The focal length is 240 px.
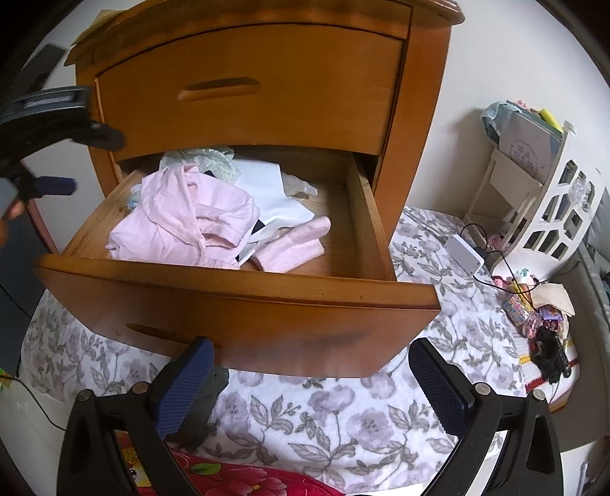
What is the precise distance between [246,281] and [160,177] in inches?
7.29

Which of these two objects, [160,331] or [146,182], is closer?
[160,331]

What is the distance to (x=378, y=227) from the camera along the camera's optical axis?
21.6 cm

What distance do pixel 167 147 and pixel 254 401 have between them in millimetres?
377

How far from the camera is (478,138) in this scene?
1.594ft

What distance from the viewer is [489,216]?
693 millimetres

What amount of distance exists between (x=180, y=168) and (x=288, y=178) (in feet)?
0.572

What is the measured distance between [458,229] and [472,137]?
0.988ft

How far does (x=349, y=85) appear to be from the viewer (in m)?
0.184

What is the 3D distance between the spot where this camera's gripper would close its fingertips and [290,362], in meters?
0.076

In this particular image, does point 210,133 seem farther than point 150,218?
Yes

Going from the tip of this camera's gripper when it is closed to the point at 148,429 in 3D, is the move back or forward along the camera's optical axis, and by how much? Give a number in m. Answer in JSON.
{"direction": "back", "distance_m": 0.083}

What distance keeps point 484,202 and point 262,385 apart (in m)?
0.876

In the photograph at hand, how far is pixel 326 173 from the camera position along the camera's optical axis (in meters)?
0.371

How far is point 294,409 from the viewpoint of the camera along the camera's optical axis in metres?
0.303

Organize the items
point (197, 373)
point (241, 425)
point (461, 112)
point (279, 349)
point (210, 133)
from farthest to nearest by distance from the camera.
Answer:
point (461, 112) > point (241, 425) > point (210, 133) > point (279, 349) > point (197, 373)

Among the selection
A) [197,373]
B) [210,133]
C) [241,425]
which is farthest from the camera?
[241,425]

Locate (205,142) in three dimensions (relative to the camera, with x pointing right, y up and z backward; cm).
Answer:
(-12.5, 15.3, -23.4)

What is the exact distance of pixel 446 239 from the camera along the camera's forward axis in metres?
0.583

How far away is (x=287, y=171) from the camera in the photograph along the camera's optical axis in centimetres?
36.7

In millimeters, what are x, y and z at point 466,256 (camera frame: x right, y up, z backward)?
(401, 31, -501)

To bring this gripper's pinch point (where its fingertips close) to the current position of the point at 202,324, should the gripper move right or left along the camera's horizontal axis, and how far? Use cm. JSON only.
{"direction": "left", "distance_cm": 7.3}

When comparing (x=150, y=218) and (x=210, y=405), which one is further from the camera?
(x=210, y=405)

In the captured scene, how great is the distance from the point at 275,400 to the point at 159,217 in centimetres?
29.1

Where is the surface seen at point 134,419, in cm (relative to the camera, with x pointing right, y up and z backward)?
(-5.6, -4.9, -4.8)

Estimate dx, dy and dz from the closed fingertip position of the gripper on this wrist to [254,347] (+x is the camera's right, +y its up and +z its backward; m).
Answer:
(-0.042, -0.022, -0.037)

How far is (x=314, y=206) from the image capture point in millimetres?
336
